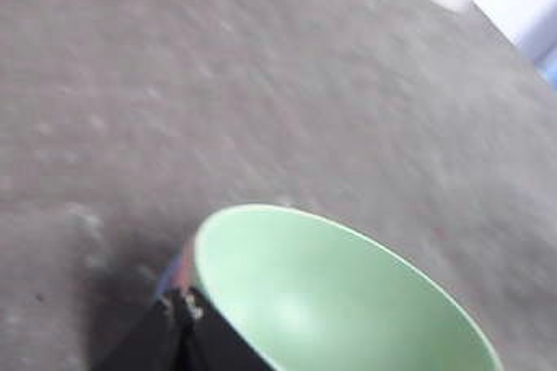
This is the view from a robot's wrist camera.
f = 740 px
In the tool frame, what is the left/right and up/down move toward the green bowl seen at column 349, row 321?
Right 93 mm, down 153 mm

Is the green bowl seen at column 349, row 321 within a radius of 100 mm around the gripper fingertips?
Nope

